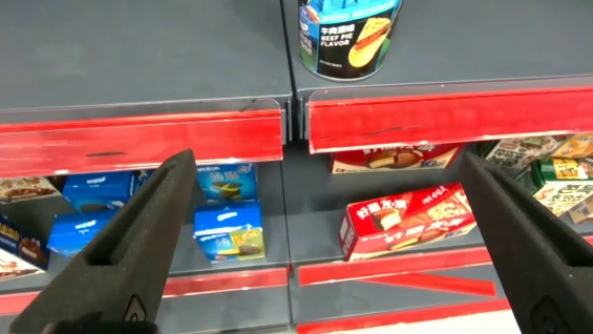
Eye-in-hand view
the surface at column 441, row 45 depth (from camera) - 0.27 metres.
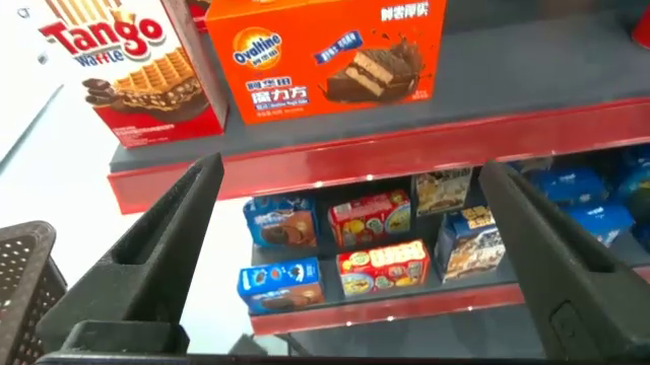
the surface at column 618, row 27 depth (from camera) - 0.34 metres.
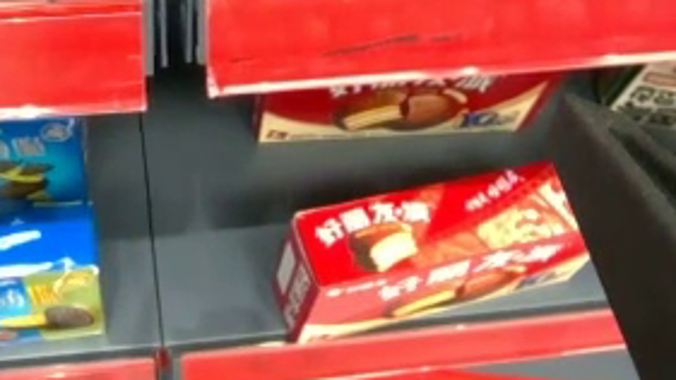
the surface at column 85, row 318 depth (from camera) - 0.54 metres.
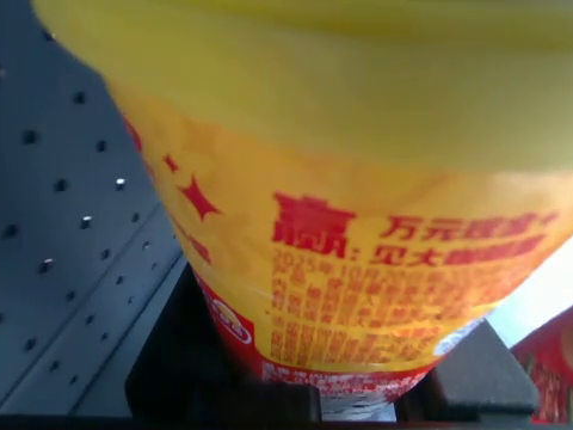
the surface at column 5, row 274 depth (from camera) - 0.13 metres.
